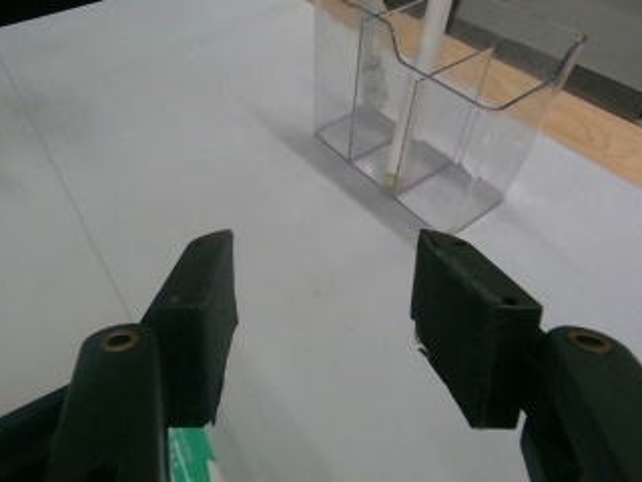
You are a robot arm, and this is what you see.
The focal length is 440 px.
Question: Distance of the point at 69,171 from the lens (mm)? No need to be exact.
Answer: 283

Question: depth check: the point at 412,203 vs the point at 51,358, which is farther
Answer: point at 412,203

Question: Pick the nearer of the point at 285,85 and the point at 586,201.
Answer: point at 586,201

